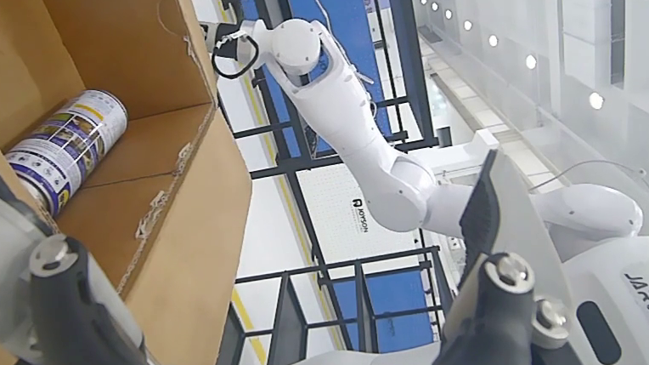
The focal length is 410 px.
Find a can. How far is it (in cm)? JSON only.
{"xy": [62, 151], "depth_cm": 35.6}
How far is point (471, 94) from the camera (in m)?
6.13
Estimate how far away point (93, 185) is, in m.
0.40
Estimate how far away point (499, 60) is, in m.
5.89
